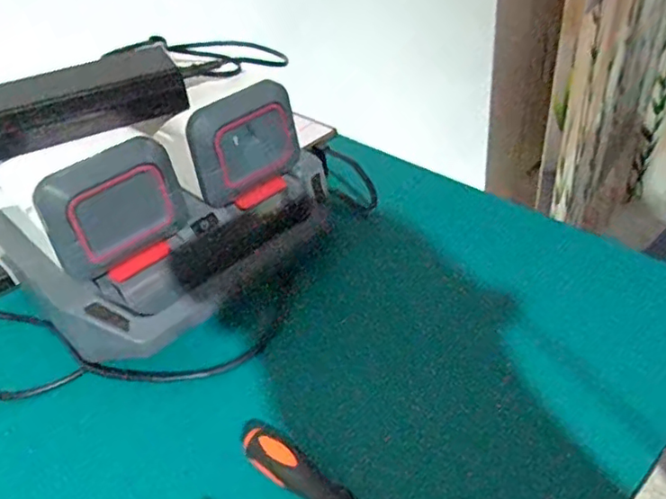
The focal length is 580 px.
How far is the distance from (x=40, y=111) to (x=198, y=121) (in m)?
0.122

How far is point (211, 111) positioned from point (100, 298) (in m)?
0.181

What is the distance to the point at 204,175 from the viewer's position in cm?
52.3

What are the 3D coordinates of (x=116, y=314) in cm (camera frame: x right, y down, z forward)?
(-17.6, 5.3, 47.4)

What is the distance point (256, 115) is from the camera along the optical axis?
0.531 metres

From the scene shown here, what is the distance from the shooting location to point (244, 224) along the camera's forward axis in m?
0.561

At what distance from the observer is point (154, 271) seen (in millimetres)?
507

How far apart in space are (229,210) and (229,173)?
0.036m

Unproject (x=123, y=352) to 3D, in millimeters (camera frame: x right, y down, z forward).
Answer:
(-172, 85, 478)

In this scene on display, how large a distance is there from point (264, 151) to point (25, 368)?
30.8 cm

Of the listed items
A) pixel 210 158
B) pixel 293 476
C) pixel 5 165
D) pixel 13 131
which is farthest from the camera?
pixel 5 165

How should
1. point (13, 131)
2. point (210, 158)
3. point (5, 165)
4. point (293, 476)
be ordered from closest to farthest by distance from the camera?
point (293, 476) → point (13, 131) → point (210, 158) → point (5, 165)

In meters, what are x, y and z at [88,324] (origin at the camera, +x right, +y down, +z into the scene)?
(-0.196, 0.060, 0.466)

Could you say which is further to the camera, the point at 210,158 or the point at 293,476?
the point at 210,158

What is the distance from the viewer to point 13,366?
1.815ft

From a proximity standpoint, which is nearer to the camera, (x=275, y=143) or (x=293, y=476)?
(x=293, y=476)

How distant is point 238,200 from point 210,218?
3.2cm

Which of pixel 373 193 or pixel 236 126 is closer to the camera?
pixel 236 126

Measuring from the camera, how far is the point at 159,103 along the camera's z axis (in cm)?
48.3

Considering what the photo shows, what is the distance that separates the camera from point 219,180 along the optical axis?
528 millimetres

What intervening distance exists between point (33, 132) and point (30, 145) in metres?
0.010

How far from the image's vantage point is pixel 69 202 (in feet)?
1.448

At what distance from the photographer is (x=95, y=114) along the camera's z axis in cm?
47.5
